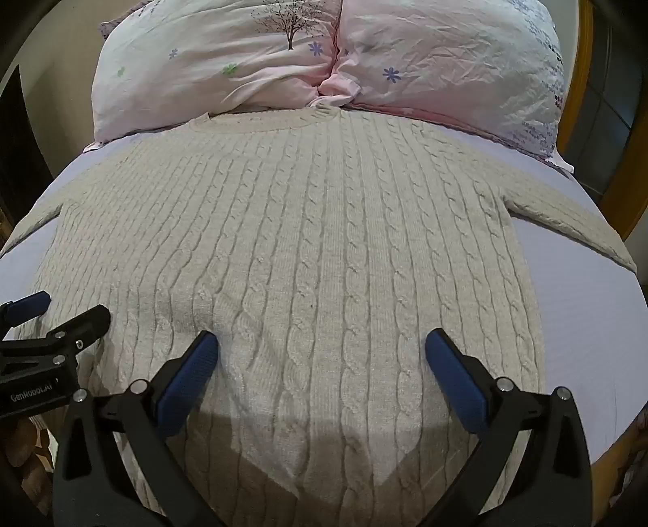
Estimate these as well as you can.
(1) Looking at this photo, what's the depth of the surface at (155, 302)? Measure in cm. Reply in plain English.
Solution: The surface at (155, 302) sits about 12.1 cm away.
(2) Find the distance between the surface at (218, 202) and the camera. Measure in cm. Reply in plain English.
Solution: That's 17.8 cm.
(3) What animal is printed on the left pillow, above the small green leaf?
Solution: It's a tree, not an animal
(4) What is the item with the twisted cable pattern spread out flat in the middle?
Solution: A knitted sweater
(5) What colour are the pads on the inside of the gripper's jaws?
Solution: Dark blue
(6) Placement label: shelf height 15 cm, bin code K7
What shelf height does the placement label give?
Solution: The label gives a shelf height of 15 cm.
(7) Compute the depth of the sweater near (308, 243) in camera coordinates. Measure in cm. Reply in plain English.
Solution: Its depth is about 15.2 cm.
